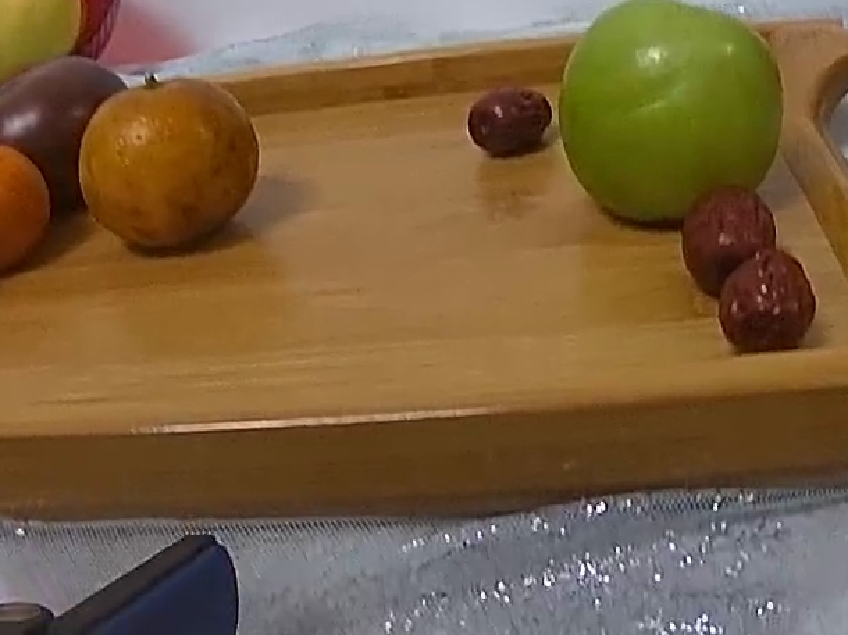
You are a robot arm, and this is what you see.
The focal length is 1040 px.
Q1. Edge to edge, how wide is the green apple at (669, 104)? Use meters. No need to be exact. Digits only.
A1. 0.06

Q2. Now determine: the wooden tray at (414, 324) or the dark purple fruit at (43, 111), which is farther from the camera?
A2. dark purple fruit

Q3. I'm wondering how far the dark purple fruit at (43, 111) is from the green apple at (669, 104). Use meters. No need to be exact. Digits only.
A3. 0.21

